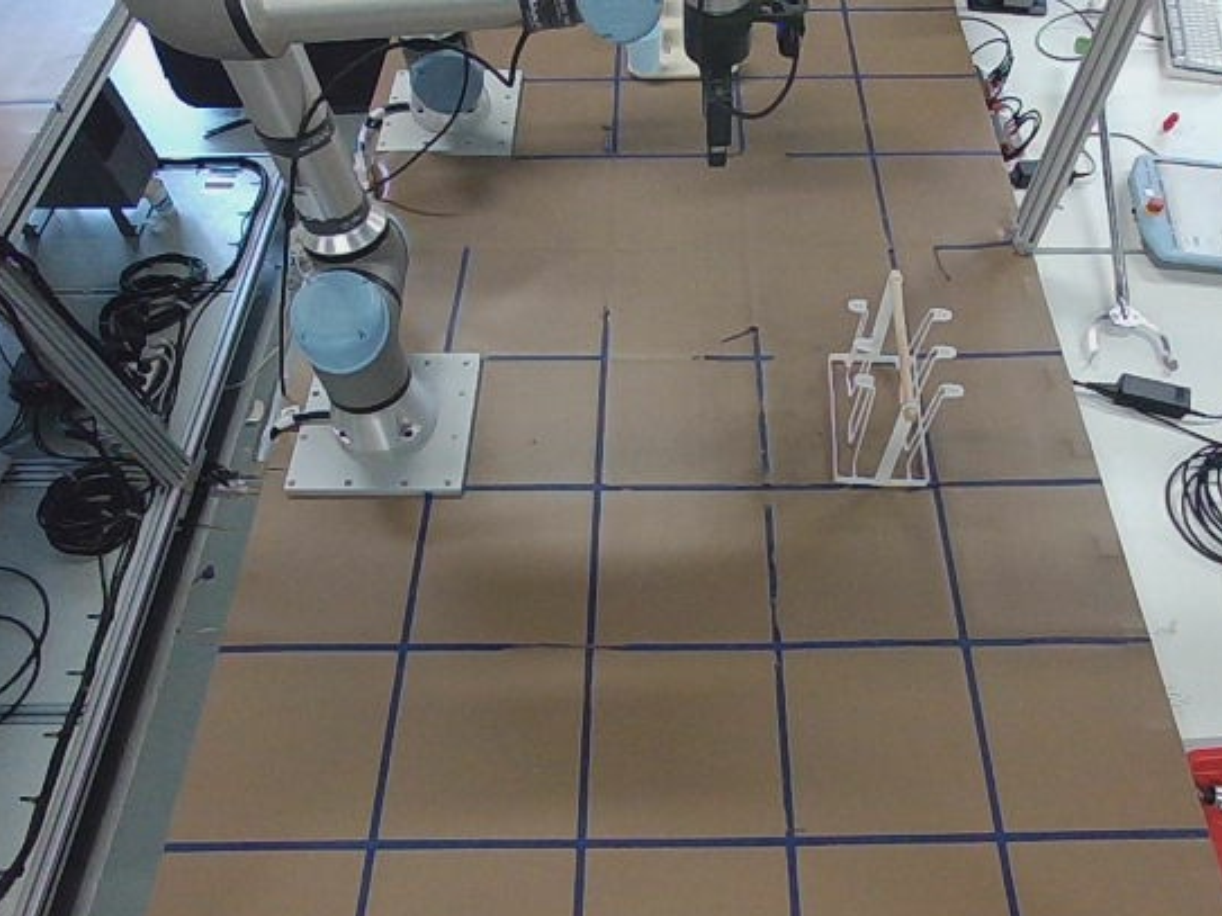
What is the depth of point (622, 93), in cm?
163.3
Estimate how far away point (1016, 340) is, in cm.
130.8
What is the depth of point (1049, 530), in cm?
114.1
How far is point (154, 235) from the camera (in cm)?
239.7
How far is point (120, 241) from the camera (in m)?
2.353
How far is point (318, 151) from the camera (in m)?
0.957
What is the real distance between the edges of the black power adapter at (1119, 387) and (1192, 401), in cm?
11.0
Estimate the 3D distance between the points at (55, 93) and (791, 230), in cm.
144.6
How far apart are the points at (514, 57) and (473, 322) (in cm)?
72.3
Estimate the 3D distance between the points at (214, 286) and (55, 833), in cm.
143.6
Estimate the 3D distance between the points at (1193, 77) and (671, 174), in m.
1.177
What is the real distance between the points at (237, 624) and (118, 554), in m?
1.039
